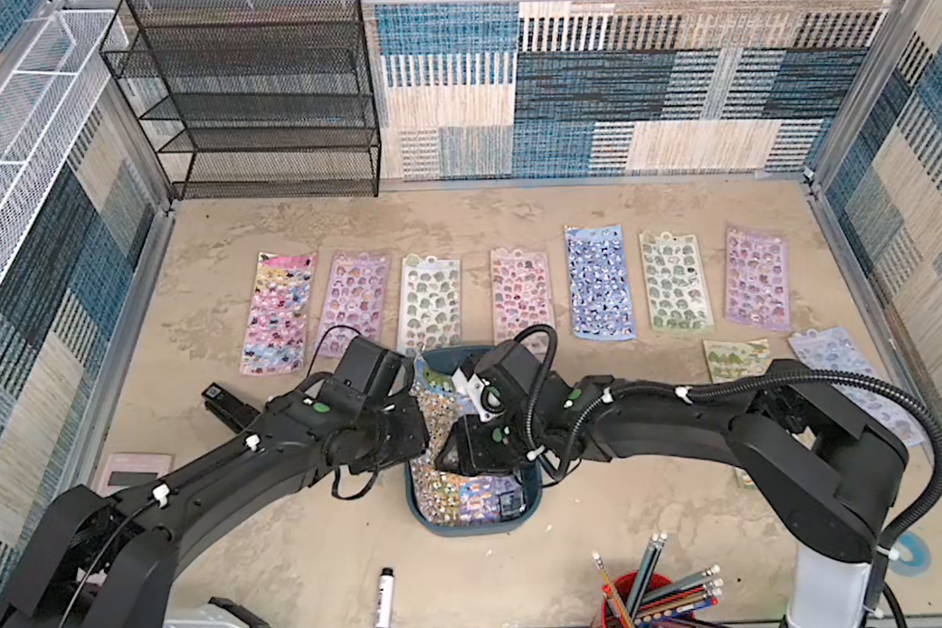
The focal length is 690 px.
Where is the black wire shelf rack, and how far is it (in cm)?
(231, 94), 112.1 cm
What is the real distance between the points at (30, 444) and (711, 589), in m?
0.831
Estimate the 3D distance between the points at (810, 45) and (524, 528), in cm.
83.7
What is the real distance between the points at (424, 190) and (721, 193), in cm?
52.9
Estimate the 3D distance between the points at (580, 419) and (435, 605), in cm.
32.4
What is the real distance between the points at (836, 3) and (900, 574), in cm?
77.6
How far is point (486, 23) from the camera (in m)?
1.030
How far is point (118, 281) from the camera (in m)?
1.128
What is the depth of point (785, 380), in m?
0.524
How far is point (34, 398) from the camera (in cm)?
89.4
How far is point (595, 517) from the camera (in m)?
0.865
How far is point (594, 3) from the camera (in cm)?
101.0
